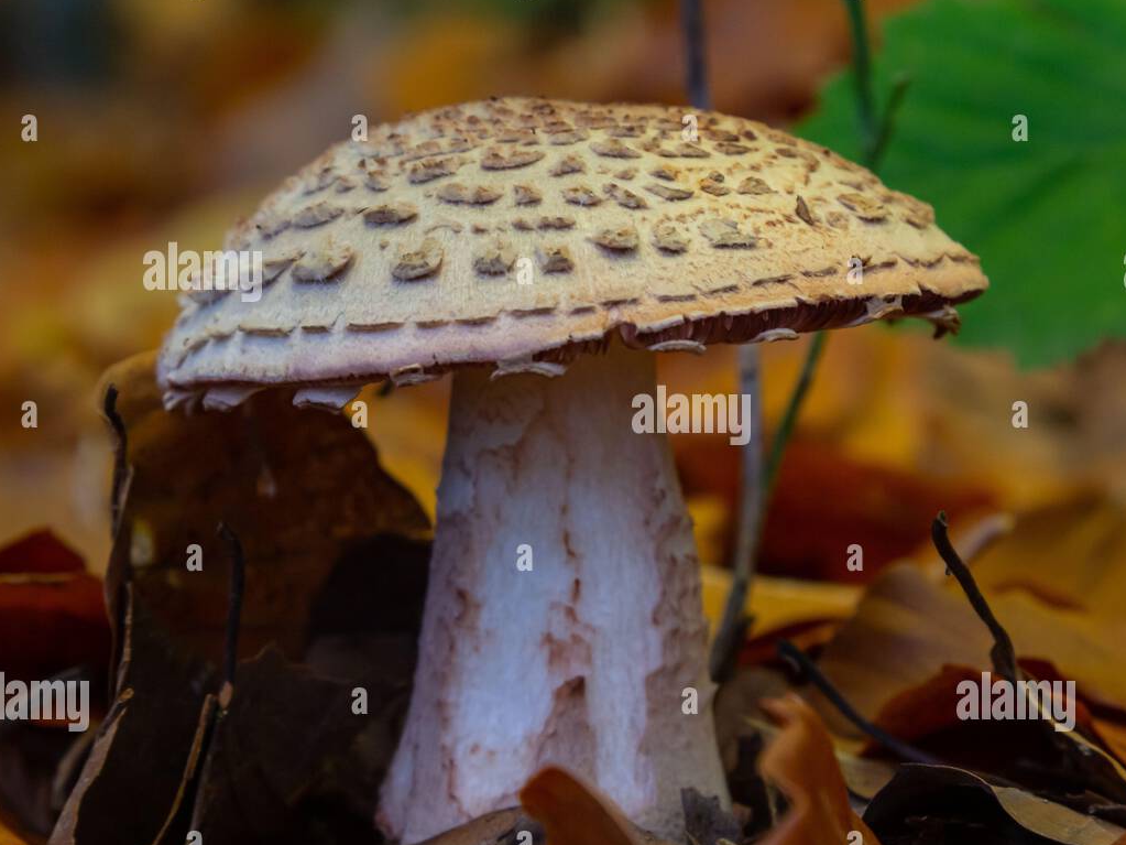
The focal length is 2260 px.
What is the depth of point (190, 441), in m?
0.301
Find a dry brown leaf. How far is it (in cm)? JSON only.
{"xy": [1082, 649], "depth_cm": 31.8}
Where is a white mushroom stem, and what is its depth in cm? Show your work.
Position in the image: (557, 613)
Edge pixels: (514, 802), (578, 359)
Apparent size = sqrt((578 - 514)**2 + (802 - 359)**2) = 448 px
Actual size ~ 5.7 cm
Distance = focal length * actual size / apparent size = 2260 * 5.7 / 448 = 28.8 cm
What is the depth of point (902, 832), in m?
0.270
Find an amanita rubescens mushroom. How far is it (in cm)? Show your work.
Position in the image: (554, 397)
Edge pixels: (485, 809), (600, 110)
Apparent size = sqrt((600 - 485)**2 + (809 - 110)**2) = 708 px
Actual size ~ 8.4 cm
Distance = focal length * actual size / apparent size = 2260 * 8.4 / 708 = 26.8 cm
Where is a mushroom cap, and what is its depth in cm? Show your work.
Position in the image: (554, 247)
Edge pixels: (188, 293), (932, 213)
Apparent size = sqrt((932 - 188)**2 + (293 - 213)**2) = 748 px
Actual size ~ 8.4 cm
Distance = focal length * actual size / apparent size = 2260 * 8.4 / 748 = 25.4 cm
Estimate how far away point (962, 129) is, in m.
0.373
